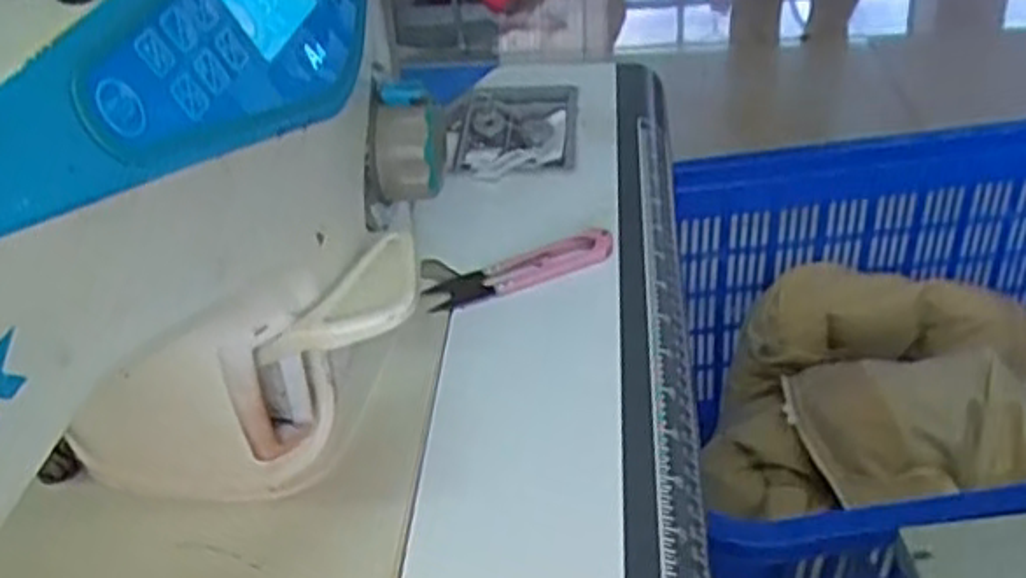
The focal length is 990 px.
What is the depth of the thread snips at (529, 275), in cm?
51.1
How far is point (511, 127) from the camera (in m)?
0.65
